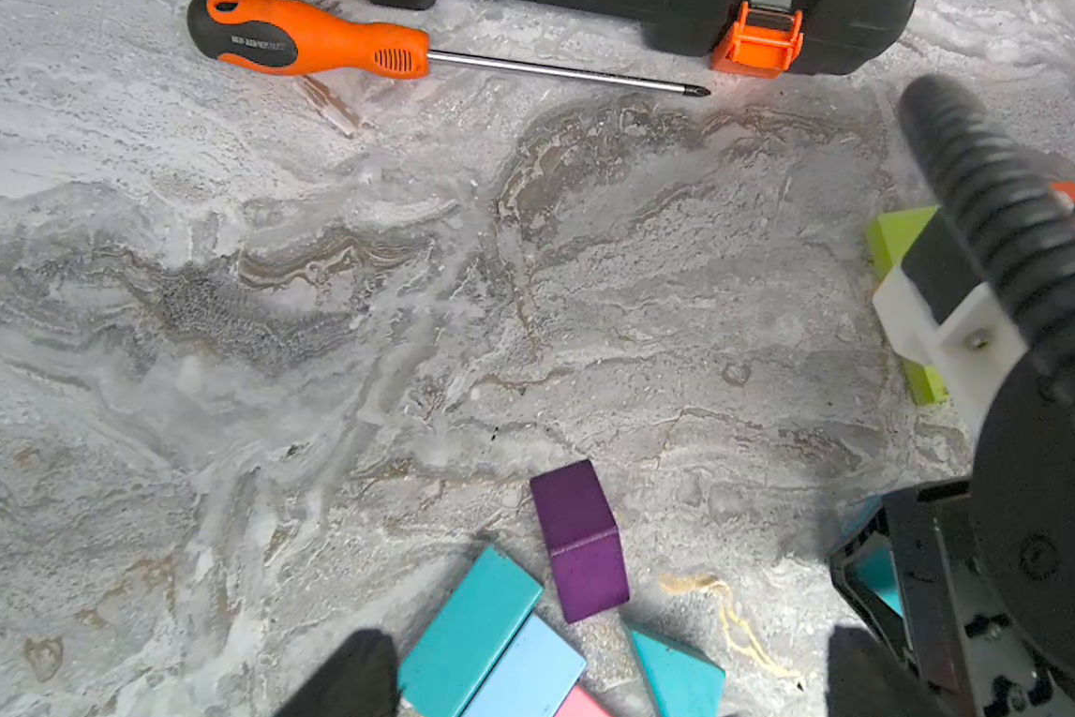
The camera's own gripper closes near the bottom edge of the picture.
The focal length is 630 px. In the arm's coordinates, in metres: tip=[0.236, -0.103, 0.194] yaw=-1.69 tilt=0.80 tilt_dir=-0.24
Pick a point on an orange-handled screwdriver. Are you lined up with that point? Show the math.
Orange-handled screwdriver: at (311, 38)
Where the gripper would land, going straight down: (560, 587)
Offset right in the image ~ -0.126 m
Offset up in the image ~ 0.232 m
Image right, in the arm's axes = (cos(yaw), sin(yaw)) = (cos(-1.69), sin(-1.69)) = (-0.119, -0.993)
Image up, in the arm's axes = (-sin(yaw), cos(yaw)) = (0.993, -0.119)
Move = offset right * image right + offset up * image up = -0.126 * (-0.119, -0.993) + 0.232 * (0.993, -0.119) = (0.245, 0.098) m
Target = tip + move = (0.236, -0.103) + (0.245, 0.098) = (0.481, -0.005) m
Distance to move = sqrt(0.245**2 + 0.098**2) = 0.264 m
Lined up (within 0.02 m)? 0.264 >= 0.02, so no
